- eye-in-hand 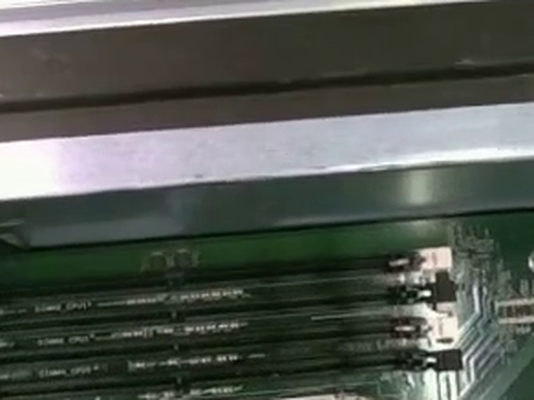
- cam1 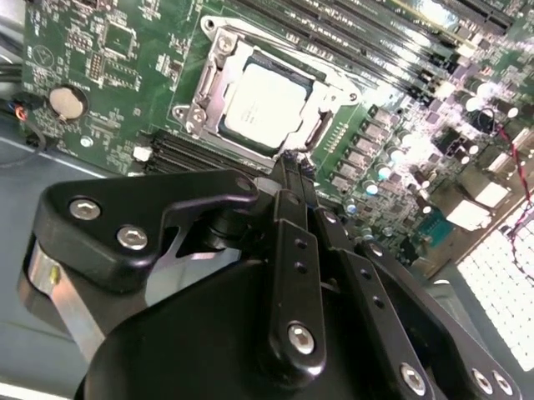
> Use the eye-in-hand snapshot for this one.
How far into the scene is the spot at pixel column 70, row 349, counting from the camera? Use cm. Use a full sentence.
The spot at pixel column 70, row 349 sits 21.8cm from the camera.
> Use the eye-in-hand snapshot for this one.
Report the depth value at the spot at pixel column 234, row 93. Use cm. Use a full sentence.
The spot at pixel column 234, row 93 appears at a camera distance of 8.4cm.
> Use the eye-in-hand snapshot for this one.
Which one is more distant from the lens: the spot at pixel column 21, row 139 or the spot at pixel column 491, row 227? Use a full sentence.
Seen from the camera, of the spot at pixel column 21, row 139 and the spot at pixel column 491, row 227 the further one is the spot at pixel column 491, row 227.
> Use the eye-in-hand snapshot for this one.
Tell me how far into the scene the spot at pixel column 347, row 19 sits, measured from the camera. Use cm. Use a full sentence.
From the lens, the spot at pixel column 347, row 19 is about 8.6cm away.
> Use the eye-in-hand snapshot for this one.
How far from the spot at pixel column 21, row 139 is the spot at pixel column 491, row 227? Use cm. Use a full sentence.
The direct distance between the spot at pixel column 491, row 227 and the spot at pixel column 21, row 139 works out to 19.2cm.
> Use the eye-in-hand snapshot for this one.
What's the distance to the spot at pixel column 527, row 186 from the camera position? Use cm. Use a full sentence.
From where the picture was taken, the spot at pixel column 527, row 186 is about 20.6cm away.
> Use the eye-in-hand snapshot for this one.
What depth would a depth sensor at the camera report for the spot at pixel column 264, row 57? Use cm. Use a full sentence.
The camera is separated from the spot at pixel column 264, row 57 by 8.4cm.
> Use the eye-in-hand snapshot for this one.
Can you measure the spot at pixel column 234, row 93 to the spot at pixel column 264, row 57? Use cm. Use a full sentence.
Taking depth into account, the spot at pixel column 234, row 93 and the spot at pixel column 264, row 57 are 0.5cm apart.
